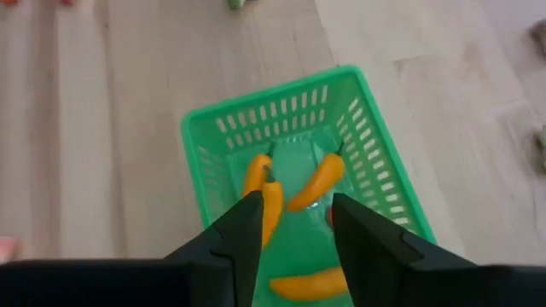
- If I'm the end effector, what's the offset to the green basket at pixel x=317, y=111 from my fingertips?
- The three-part move needed to put the fingertips on the green basket at pixel x=317, y=111 is 0.8 in right, 0.6 in up and 3.8 in forward.
